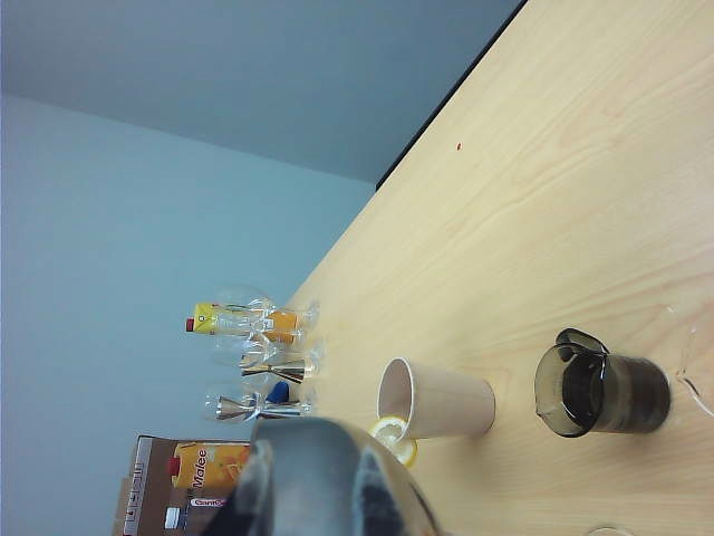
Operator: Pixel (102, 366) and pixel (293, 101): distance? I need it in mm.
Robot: 1298 mm
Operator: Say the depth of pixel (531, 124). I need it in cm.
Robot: 50.2 cm
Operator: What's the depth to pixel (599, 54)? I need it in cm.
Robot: 43.2 cm
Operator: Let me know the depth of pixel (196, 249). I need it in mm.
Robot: 2192 mm
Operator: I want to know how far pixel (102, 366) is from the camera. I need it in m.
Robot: 1.867 m
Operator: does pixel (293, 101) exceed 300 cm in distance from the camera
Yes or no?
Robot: no
